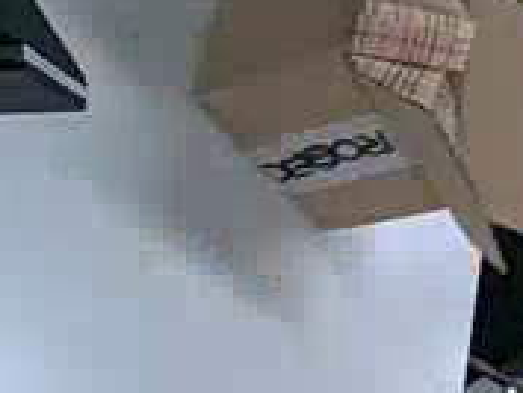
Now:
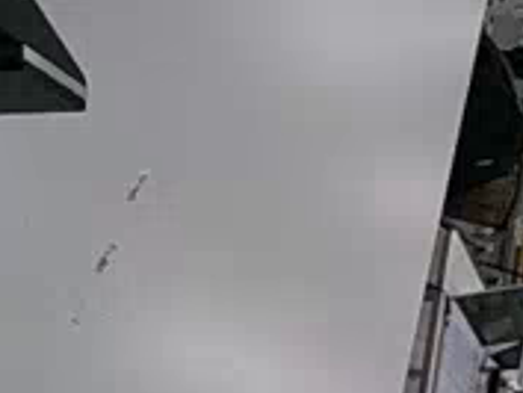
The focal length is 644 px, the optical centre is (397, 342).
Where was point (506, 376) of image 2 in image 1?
out of view
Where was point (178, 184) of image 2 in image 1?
[38, 321]
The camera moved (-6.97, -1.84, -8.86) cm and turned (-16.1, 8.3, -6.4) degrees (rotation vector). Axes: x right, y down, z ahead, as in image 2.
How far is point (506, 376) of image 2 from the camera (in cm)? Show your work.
In image 1: out of view, so can't triangulate
Depth ~ 162.9 cm
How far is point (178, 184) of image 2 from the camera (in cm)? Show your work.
In image 1: (38, 321)
Lens distortion: small
Without the rotation = (38, 321) rotated by (16.1, -8.3, 6.4) degrees = (-109, 67)
Disparity in x = -109 - 178 = -287 px
Pixels from centre = -109 - 397 = -506 px
Depth = (focal length * move right - pixels from centre * move ahead) / disparity = (644 * (-6.97) - (-506) * (-8.86)) / (-287) = (-4488.68 - 4483.16) / (-287) = -8971.84 / (-287) = 31.3 cm
